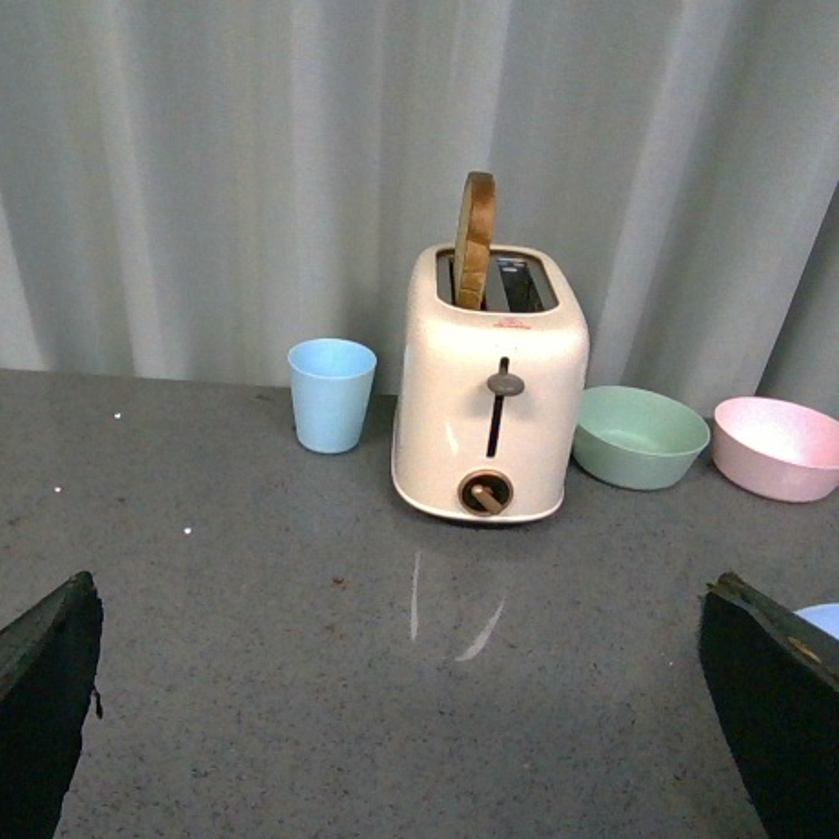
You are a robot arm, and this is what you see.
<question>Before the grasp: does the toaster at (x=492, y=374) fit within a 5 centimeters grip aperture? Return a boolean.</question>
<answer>false</answer>
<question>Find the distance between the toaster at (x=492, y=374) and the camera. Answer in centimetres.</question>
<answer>The toaster at (x=492, y=374) sits about 48.8 centimeters away.</answer>
